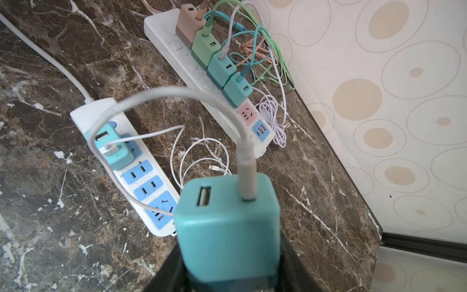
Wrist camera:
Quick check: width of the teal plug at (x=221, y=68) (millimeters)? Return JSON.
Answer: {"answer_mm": 43}
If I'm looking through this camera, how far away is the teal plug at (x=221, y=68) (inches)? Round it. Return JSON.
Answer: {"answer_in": 11}
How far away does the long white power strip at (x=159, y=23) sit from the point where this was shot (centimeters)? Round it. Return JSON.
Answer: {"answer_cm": 28}
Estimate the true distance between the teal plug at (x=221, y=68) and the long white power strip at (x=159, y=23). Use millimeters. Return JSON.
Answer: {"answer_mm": 133}
